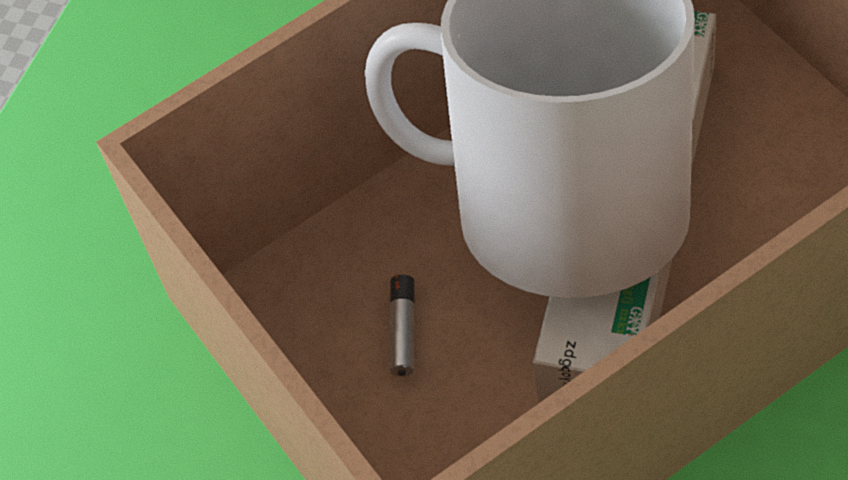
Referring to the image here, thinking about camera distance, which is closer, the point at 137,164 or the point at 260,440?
the point at 137,164

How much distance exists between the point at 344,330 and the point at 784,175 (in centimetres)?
20.2

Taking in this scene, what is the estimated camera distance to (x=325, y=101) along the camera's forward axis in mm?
736

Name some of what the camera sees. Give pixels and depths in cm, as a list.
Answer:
- battery (402, 325): 74.2 cm

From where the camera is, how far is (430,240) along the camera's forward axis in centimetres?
77.5

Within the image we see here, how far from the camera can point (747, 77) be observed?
2.631ft

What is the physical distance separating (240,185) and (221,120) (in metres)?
0.04

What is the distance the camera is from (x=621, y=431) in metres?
0.64

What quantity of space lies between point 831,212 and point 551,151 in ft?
0.33

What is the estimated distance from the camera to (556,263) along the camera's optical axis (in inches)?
26.50

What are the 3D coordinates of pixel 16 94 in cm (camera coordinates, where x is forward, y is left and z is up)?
(84.8, 19.4, 6.9)

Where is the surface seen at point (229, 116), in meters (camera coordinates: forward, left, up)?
(0.704, 0.077, 0.049)

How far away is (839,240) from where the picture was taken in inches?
25.26

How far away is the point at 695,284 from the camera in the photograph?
0.75m

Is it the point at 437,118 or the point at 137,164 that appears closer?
the point at 137,164

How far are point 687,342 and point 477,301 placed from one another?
0.15 meters

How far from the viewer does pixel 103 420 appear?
75.0cm

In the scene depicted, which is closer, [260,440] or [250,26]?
[260,440]
